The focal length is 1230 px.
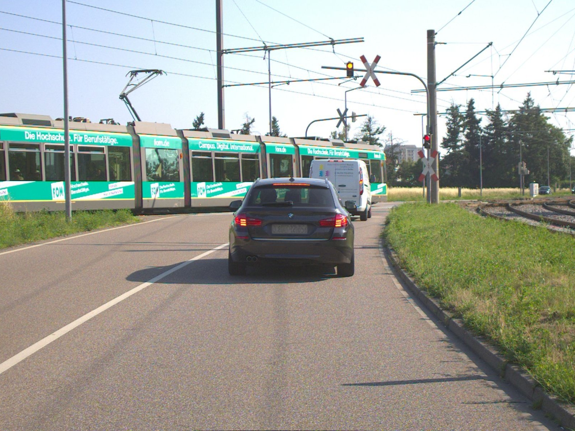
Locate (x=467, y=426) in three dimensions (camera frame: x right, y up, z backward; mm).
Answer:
(1111, -1292, -7603)

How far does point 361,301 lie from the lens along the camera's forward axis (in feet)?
48.6

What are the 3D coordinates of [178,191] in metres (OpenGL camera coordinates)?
(-4.14, 0.90, -46.75)

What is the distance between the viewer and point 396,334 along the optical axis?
11877mm

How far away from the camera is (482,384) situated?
899 centimetres

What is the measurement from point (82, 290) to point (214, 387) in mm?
7398

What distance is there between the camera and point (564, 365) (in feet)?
28.9

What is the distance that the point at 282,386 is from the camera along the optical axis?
8918 millimetres

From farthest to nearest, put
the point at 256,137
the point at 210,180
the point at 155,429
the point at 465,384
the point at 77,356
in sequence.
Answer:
the point at 256,137, the point at 210,180, the point at 77,356, the point at 465,384, the point at 155,429

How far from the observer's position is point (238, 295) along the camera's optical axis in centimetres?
1537

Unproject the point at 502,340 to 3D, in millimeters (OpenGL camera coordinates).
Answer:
(1818, -1045, -10417)

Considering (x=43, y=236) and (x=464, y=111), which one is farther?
(x=464, y=111)

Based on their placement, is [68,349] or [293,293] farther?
[293,293]

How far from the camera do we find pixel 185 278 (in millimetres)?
17724

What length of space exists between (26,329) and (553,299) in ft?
16.6

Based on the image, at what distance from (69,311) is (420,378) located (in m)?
5.37

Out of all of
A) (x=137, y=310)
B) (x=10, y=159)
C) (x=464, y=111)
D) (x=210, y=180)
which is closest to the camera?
(x=137, y=310)

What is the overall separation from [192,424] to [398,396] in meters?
1.64

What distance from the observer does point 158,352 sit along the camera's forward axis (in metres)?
10.6

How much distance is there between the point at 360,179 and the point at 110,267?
20.3 m

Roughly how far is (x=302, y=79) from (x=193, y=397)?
48699mm

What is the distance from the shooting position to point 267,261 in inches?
696

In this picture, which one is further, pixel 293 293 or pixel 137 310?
pixel 293 293
